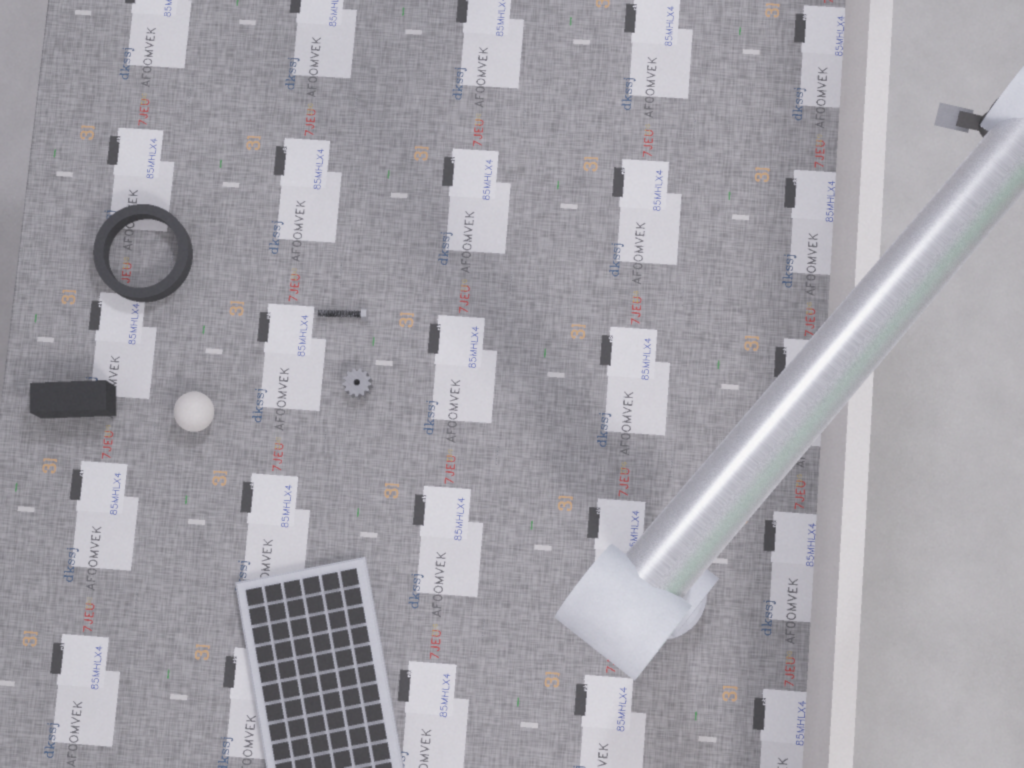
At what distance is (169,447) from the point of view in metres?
2.118

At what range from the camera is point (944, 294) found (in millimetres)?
2728

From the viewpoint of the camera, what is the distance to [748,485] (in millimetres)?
1503

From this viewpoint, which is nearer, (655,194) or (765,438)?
(765,438)

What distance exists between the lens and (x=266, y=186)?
84.88 inches

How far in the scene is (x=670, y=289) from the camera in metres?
2.117

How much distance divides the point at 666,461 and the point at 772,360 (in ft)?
0.478

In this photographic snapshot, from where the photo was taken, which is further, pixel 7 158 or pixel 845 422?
pixel 7 158

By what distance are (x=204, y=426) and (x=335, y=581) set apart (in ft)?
0.662

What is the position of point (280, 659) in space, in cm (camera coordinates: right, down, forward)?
(-22.6, 26.9, 206.5)

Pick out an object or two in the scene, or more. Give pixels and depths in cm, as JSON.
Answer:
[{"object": "ball", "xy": [194, 411], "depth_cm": 208.3}, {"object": "block", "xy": [73, 399], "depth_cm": 208.7}]

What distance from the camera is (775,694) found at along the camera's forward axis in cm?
204.8

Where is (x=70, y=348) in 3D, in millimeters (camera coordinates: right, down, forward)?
(-446, -36, 2140)

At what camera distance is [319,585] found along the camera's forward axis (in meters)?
2.071

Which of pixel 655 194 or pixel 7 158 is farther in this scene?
pixel 7 158

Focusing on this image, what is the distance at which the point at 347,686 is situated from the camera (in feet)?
6.749

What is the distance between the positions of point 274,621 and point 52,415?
30.5 centimetres

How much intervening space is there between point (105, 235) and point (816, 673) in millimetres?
825
